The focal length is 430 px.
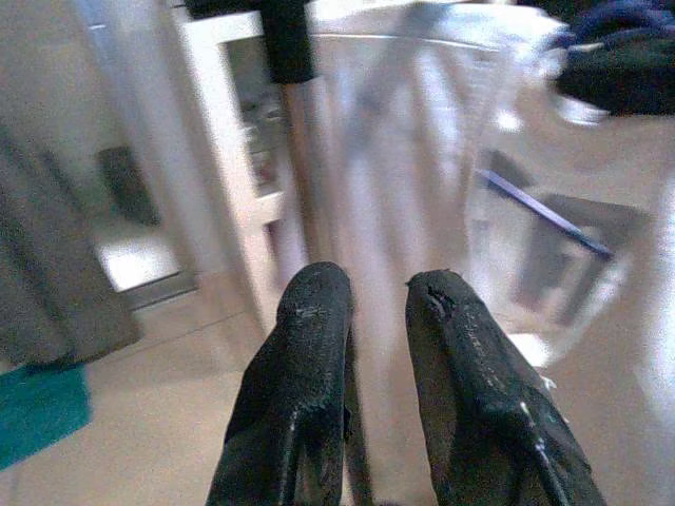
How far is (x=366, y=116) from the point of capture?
11.16 inches

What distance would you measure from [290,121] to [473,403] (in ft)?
0.530

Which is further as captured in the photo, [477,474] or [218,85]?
[218,85]

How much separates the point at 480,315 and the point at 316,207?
165 millimetres

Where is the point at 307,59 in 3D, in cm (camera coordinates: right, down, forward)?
(-1.4, -8.1, 17.7)

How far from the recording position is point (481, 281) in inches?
11.52

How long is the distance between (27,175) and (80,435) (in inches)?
23.72

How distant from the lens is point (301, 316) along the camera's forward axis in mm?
73

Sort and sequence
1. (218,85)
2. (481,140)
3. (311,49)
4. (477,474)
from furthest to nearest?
(218,85) → (481,140) → (311,49) → (477,474)

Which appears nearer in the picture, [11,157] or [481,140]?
[481,140]

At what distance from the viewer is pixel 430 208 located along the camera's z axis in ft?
0.965

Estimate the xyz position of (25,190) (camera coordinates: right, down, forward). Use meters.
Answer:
(-0.661, -0.133, 0.894)

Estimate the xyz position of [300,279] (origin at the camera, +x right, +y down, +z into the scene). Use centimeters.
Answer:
(-0.8, 0.5, 8.7)

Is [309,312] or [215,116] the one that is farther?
[215,116]

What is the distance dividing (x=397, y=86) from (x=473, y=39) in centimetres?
5.0

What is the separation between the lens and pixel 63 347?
1.037 m

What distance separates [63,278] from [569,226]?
3.528 ft

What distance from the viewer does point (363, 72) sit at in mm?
267

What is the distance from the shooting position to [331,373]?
0.063 m

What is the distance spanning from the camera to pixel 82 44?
96.9 centimetres

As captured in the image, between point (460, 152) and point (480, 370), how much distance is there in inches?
8.83

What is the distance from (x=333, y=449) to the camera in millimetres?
63

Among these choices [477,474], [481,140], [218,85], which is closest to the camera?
[477,474]
